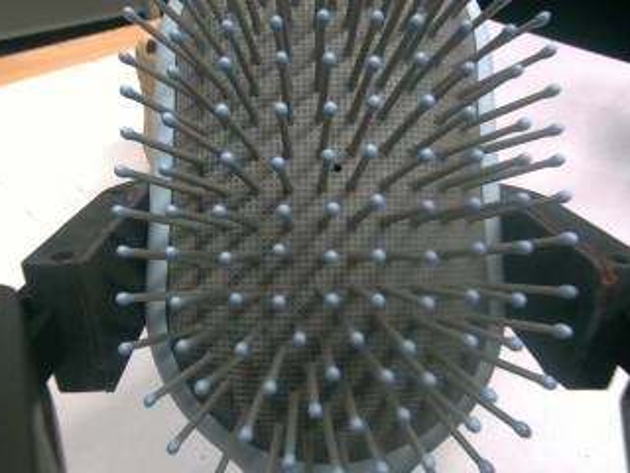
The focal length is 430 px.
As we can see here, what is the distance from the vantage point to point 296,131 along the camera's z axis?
91 mm

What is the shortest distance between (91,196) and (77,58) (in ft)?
0.738

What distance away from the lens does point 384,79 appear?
8.9cm

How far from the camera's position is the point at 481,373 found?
9.2 cm

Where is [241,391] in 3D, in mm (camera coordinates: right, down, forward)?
(-15, 32, 88)

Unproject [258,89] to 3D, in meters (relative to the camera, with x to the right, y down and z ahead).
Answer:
(-0.012, -0.031, 0.091)

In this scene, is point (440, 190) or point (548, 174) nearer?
point (440, 190)

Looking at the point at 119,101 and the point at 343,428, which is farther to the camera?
the point at 119,101

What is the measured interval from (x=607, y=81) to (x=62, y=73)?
0.493 meters

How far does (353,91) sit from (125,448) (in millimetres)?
147

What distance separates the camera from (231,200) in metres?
0.091

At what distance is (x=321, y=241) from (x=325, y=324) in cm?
1.7

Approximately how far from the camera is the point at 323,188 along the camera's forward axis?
0.292ft

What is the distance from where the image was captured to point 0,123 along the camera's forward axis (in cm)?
28.5

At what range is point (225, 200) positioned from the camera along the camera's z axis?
9.1cm

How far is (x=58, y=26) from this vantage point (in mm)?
1487

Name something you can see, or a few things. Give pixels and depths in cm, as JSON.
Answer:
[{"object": "hairbrush", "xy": [325, 245], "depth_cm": 9.0}]

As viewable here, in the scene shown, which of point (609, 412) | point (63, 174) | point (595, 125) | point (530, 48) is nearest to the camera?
point (609, 412)
